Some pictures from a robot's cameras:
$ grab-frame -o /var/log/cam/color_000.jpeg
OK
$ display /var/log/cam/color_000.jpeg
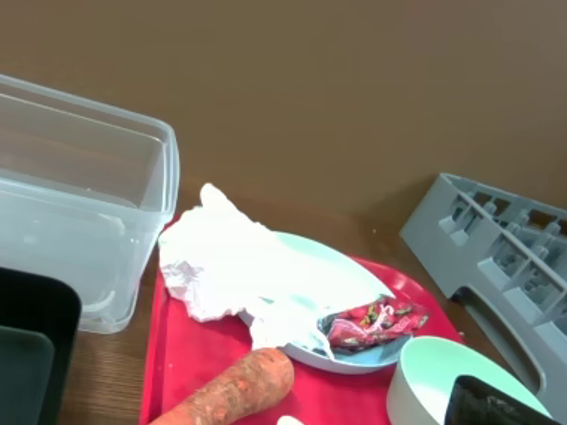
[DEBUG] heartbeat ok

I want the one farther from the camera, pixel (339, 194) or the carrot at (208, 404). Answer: Pixel (339, 194).
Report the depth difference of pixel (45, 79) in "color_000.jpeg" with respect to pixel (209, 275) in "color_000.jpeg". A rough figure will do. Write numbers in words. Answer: One hundred forty-seven millimetres.
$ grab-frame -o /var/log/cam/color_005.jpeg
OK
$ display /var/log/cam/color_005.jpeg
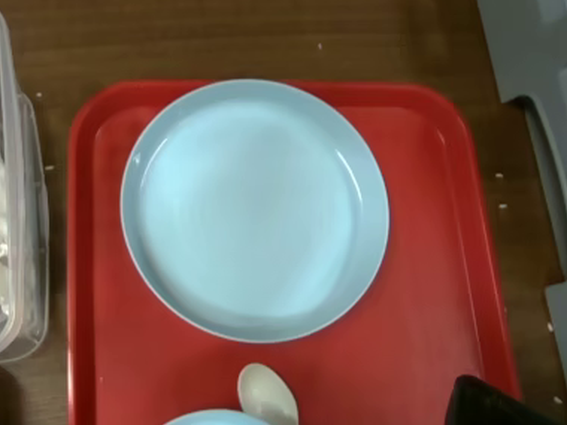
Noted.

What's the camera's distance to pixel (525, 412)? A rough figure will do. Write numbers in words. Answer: Eighty-one millimetres.
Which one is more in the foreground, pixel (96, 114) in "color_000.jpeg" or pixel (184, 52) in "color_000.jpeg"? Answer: Pixel (96, 114) in "color_000.jpeg".
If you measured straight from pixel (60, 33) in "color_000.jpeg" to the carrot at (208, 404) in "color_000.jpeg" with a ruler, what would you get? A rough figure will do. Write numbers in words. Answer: Four hundred thirty-nine millimetres.
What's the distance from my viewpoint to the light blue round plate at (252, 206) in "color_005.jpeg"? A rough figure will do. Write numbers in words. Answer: Three hundred forty-seven millimetres.
